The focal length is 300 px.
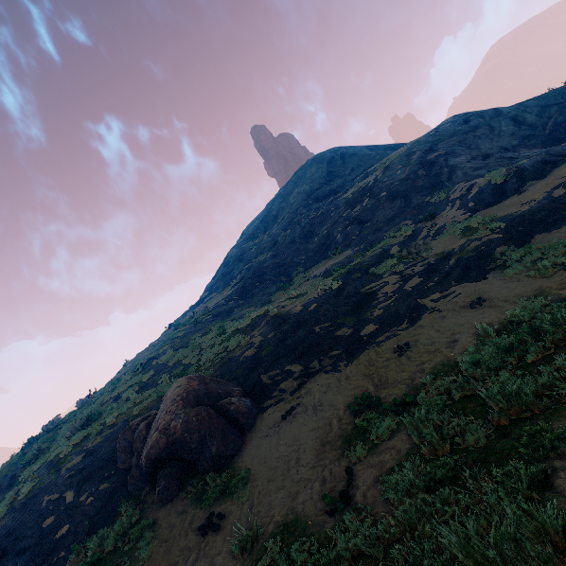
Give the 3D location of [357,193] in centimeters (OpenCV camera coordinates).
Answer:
(679, -821, 2778)

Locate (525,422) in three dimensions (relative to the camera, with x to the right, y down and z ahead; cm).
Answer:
(332, 191, 418)

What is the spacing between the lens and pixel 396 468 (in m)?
4.94

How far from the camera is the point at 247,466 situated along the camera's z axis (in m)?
8.35

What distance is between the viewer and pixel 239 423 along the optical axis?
1001 cm

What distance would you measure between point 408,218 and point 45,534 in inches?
882

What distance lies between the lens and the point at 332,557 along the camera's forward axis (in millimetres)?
3914

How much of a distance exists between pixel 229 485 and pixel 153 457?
3.09 metres

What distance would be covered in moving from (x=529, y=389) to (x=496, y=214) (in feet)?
36.3

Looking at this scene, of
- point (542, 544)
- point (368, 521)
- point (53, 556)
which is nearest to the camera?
point (542, 544)

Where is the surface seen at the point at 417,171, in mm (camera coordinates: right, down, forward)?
(9892, -8179, 22291)

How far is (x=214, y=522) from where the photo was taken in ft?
22.8

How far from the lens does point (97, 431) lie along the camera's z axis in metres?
14.3

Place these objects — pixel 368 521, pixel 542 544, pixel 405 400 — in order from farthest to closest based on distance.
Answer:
pixel 405 400 > pixel 368 521 > pixel 542 544

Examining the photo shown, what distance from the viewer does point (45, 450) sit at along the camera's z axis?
54.6 ft

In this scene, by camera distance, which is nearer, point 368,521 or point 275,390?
point 368,521

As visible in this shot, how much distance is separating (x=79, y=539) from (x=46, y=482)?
15.5 feet

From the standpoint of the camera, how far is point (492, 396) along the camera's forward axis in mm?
4740

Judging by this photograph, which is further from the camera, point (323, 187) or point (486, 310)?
point (323, 187)

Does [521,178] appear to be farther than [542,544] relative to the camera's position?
Yes

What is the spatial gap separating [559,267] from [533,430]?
22.6 ft

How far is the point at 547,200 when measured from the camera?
12078 mm

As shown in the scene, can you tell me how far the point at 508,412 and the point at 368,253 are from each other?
1457cm
